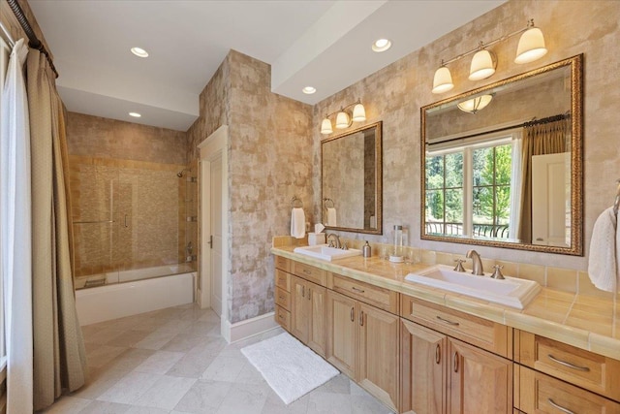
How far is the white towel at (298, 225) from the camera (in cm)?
275.0
